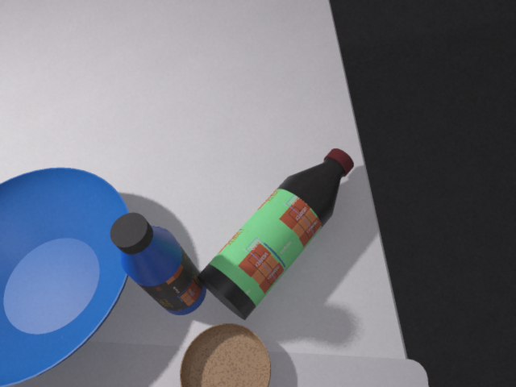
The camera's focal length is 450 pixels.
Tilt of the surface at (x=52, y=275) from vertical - 90°
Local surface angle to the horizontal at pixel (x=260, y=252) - 22°
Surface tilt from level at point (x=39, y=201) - 41°
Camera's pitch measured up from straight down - 33°
